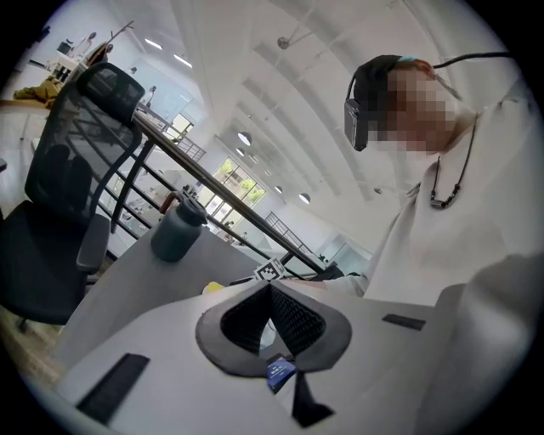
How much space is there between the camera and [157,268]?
296 millimetres

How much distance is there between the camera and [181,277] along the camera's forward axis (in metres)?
0.347

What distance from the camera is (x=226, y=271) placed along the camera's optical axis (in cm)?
56.8

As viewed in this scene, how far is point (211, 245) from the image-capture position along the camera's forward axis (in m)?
0.643

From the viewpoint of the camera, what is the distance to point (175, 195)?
14.27 inches

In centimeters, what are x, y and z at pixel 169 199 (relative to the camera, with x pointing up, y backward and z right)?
(6.3, -36.8, -34.9)

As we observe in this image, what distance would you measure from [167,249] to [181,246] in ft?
0.147

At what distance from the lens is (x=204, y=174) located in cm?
63.1

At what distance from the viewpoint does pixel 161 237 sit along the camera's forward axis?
1.046 feet

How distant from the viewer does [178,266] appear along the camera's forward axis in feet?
1.226

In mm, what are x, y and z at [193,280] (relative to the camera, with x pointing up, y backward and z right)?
(-219, -378, -272)

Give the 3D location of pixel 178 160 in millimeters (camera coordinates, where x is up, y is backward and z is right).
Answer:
(300, -547, -487)

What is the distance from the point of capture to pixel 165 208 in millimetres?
373
